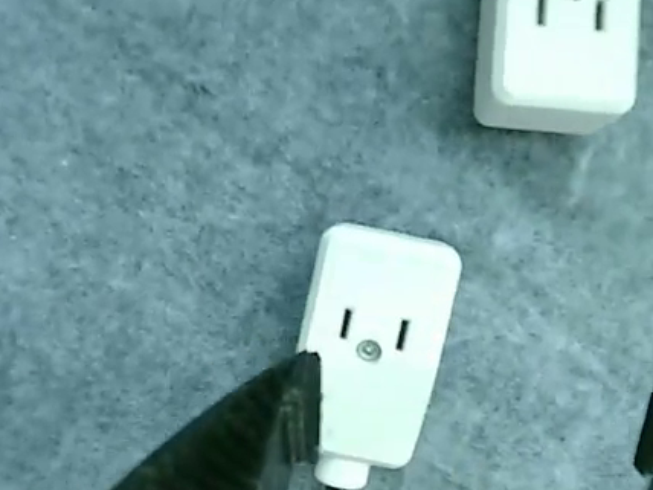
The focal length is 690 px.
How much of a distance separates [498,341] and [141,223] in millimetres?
88

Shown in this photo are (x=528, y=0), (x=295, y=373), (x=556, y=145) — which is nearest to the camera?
(x=295, y=373)

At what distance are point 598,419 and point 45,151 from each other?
14.4cm

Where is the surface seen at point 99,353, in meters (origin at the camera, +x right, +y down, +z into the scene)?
(-0.053, 0.025, 0.167)

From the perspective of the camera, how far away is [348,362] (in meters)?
0.142

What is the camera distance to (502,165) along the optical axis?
158mm

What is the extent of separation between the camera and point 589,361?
0.160m

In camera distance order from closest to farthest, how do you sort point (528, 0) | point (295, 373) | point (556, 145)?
point (295, 373)
point (528, 0)
point (556, 145)

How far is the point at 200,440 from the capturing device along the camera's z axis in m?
0.095

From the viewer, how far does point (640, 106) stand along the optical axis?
155 millimetres

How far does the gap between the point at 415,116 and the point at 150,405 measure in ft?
0.303

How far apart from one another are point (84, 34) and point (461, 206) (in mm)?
94

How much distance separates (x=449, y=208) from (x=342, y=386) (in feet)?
0.159

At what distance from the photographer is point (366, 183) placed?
0.160 m

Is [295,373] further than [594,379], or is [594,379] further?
[594,379]

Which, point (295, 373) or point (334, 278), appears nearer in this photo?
point (295, 373)

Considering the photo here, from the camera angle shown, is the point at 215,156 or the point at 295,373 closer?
the point at 295,373

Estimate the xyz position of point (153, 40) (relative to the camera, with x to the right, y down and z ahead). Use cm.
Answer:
(-3.9, -4.6, 16.0)

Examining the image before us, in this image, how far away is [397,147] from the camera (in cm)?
15.9

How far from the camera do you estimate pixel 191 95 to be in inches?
6.33

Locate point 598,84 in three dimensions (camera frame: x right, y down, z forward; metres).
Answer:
(0.053, -0.031, 0.132)

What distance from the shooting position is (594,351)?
0.160 metres

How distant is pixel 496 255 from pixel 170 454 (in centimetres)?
9.4
